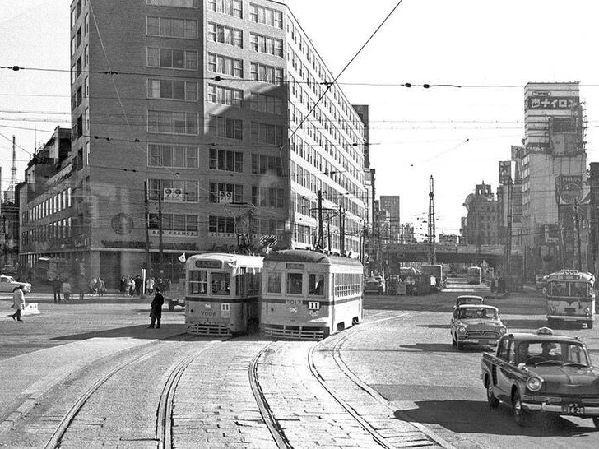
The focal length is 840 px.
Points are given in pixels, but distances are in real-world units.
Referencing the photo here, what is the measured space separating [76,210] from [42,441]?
2516 inches

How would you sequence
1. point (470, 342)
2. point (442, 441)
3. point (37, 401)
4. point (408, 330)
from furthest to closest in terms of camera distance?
point (408, 330) > point (470, 342) > point (37, 401) > point (442, 441)

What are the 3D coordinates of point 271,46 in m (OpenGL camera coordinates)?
(-2.60, 16.79, -79.61)

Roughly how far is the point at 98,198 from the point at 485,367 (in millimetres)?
58563

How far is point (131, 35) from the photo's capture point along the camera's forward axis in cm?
6996

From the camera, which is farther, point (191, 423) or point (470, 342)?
point (470, 342)

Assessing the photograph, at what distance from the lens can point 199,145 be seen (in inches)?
2918

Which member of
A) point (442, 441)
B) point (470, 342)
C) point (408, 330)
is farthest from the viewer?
point (408, 330)

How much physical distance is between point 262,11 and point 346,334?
52548 mm

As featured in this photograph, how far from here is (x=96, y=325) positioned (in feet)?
119

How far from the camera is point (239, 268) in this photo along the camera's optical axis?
1165 inches

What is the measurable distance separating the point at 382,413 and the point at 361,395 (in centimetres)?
210

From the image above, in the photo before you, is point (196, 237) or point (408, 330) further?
point (196, 237)

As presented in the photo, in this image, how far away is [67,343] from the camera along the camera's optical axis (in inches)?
1047

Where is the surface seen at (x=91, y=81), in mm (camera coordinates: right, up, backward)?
(-17047, 11713, -69181)

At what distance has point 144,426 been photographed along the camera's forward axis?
1226cm

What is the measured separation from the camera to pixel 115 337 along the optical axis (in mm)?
28827

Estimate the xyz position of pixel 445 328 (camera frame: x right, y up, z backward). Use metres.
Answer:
(6.56, -4.67, -37.99)

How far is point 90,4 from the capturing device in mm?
68931

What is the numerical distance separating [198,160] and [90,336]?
149ft

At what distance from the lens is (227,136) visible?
76.0 m

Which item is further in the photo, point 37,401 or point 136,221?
point 136,221

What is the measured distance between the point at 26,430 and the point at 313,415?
14.4 ft
